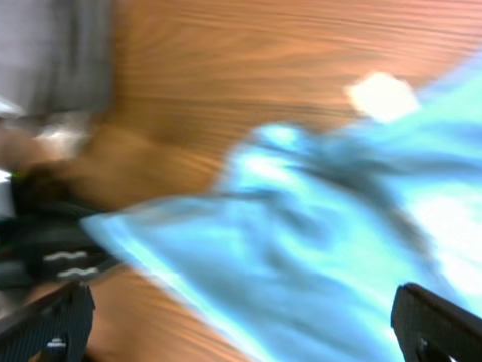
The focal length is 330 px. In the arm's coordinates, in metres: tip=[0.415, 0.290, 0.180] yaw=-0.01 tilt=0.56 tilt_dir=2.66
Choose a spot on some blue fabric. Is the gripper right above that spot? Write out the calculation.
Blue fabric: at (355, 210)
Spot straight below the gripper: (357, 187)
Error right in the picture ≈ 0.000 m
Error up in the picture ≈ -0.018 m
Picture right, in the arm's axes = (cos(yaw), sin(yaw)) = (cos(-0.01), sin(-0.01)) = (1.000, -0.010)
Picture up, in the arm's axes = (-sin(yaw), cos(yaw)) = (0.010, 1.000)
Move = error right × picture right + error up × picture up = 0.000 × (1.000, -0.010) + (-0.018) × (0.010, 1.000) = (0.000, -0.018) m
New position = tip + move = (0.415, 0.290) + (0.000, -0.018) = (0.415, 0.272) m
Length of the move = √(0.000² + (-0.018)²) = 0.018 m
Lined up (within 0.02 m)? 0.018 < 0.02, so yes
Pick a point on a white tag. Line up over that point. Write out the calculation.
White tag: at (382, 96)
Spot straight below the gripper: (357, 187)
Error right in the picture ≈ 0.012 m
Error up in the picture ≈ 0.068 m
Picture right, in the arm's axes = (cos(yaw), sin(yaw)) = (cos(-0.01), sin(-0.01)) = (1.000, -0.010)
Picture up, in the arm's axes = (-sin(yaw), cos(yaw)) = (0.010, 1.000)
Move = error right × picture right + error up × picture up = 0.012 × (1.000, -0.010) + 0.068 × (0.010, 1.000) = (0.013, 0.068) m
New position = tip + move = (0.415, 0.290) + (0.013, 0.068) = (0.428, 0.358) m
Length of the move = √(0.013² + 0.068²) = 0.069 m
Already lined up (within 0.02 m)? 0.069 ≥ 0.02, so no
